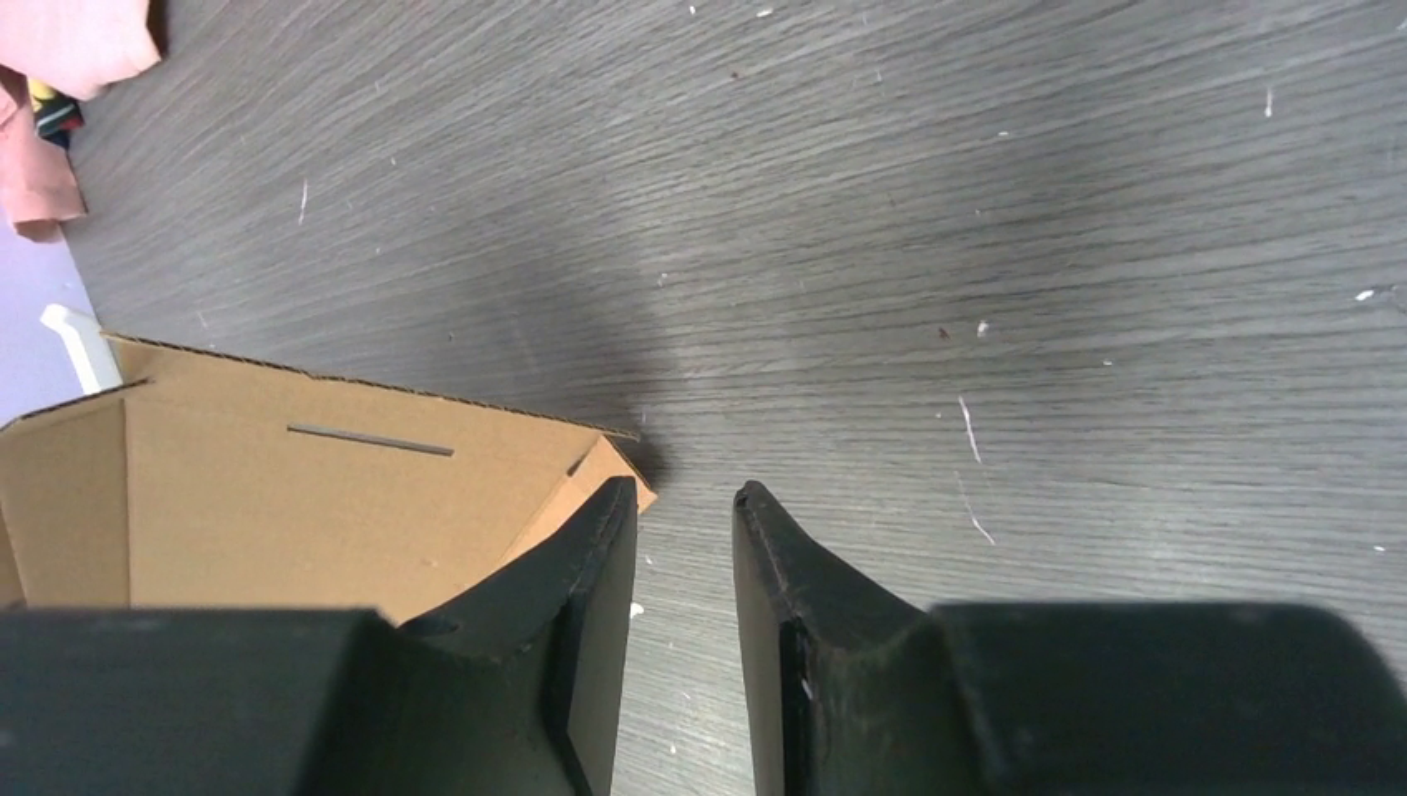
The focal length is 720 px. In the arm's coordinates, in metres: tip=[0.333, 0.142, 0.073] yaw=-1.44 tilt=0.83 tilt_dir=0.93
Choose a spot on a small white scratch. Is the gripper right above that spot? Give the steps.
Small white scratch: pixel (954, 471)
Spot straight below the gripper: (824, 415)
Offset right in the picture ≈ 0.036 m
Offset up in the picture ≈ -0.007 m
Picture right, in the arm's axes = (cos(yaw), sin(yaw)) = (cos(-1.44), sin(-1.44)) = (0.130, -0.991)
Picture up, in the arm's axes = (-sin(yaw), cos(yaw)) = (0.991, 0.130)
Move = offset right × picture right + offset up × picture up = 0.036 × (0.130, -0.991) + (-0.007) × (0.991, 0.130) = (-0.002, -0.037) m
New position = tip + move = (0.333, 0.142) + (-0.002, -0.037) = (0.331, 0.105) m
Distance to move = √((-0.002)² + (-0.037)²) = 0.037 m
Lined up (within 0.02 m)? 0.037 ≥ 0.02, so no
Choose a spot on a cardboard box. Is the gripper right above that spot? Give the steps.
Cardboard box: pixel (241, 481)
Spot straight below the gripper: (824, 415)
Offset right in the picture ≈ -0.142 m
Offset up in the picture ≈ -0.025 m
Picture right, in the arm's axes = (cos(yaw), sin(yaw)) = (cos(-1.44), sin(-1.44)) = (0.130, -0.991)
Picture up, in the arm's axes = (-sin(yaw), cos(yaw)) = (0.991, 0.130)
Move = offset right × picture right + offset up × picture up = -0.142 × (0.130, -0.991) + (-0.025) × (0.991, 0.130) = (-0.043, 0.137) m
New position = tip + move = (0.333, 0.142) + (-0.043, 0.137) = (0.290, 0.279) m
Distance to move = √((-0.043)² + 0.137²) = 0.144 m
Lined up (within 0.02 m)? 0.144 ≥ 0.02, so no
